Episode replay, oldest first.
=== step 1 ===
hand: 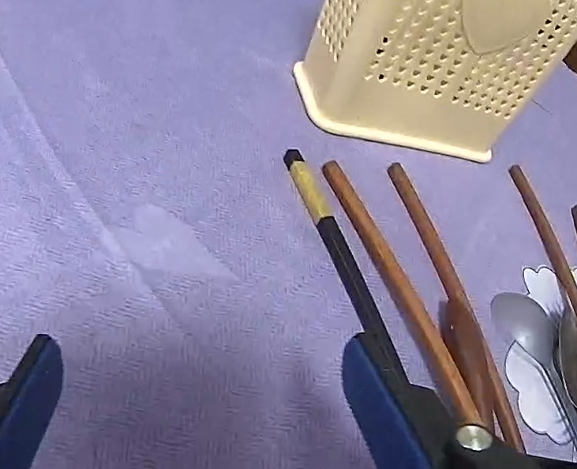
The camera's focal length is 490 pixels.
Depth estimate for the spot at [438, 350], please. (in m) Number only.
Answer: 0.18
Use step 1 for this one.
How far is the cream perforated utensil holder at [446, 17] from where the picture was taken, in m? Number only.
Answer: 0.20
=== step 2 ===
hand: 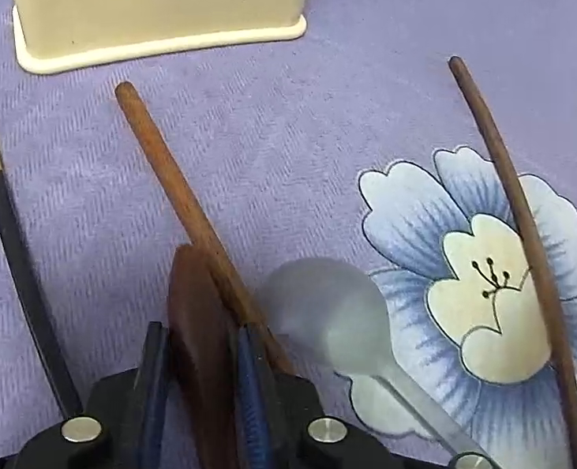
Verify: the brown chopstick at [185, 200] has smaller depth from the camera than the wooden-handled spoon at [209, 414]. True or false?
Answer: false
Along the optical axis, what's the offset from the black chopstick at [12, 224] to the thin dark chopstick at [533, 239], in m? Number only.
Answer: 0.05
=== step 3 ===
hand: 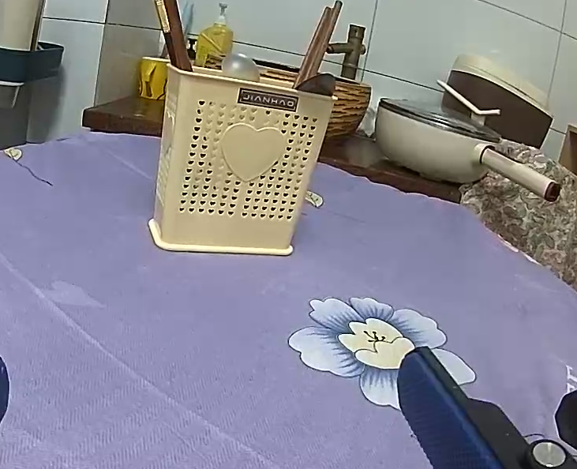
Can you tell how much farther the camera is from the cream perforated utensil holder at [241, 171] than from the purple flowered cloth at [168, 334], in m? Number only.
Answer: 0.11
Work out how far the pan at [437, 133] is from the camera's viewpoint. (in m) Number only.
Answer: 0.90
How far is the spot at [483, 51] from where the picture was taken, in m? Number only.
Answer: 1.28
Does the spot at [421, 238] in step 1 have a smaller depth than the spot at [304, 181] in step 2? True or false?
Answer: false
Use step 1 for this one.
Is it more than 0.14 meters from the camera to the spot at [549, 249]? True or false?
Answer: true
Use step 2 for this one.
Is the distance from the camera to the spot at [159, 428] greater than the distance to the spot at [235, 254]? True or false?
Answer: false
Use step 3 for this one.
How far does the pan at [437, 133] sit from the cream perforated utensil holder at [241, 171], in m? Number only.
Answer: 0.61
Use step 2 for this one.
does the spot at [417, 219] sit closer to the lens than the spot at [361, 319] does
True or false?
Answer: false
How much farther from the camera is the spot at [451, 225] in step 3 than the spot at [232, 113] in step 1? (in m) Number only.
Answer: 0.41
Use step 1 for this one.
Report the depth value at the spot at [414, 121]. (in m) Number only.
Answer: 0.26
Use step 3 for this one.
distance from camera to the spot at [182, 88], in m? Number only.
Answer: 0.36
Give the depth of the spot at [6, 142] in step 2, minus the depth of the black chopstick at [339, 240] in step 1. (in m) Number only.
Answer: -0.05
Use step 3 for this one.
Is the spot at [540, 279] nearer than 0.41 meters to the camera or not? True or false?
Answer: false
